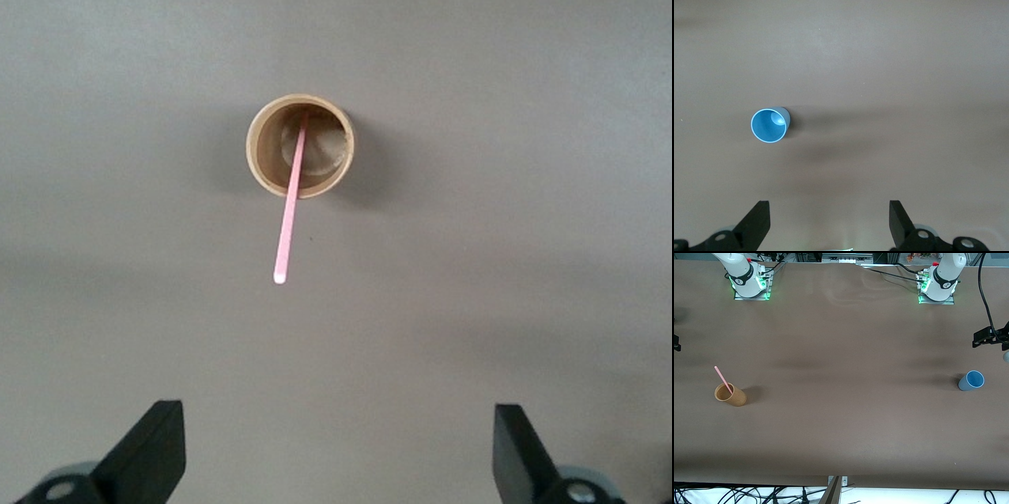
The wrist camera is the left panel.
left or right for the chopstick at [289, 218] Left
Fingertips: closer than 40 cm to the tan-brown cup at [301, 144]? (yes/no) Yes
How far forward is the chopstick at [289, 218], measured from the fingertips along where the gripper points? 22.1 cm
